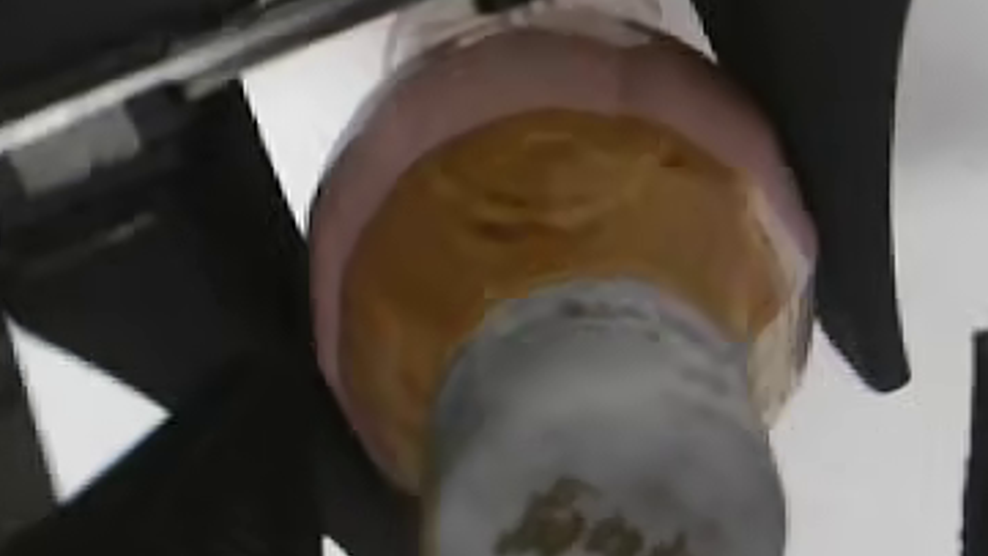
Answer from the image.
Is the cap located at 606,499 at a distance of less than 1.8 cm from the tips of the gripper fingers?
no

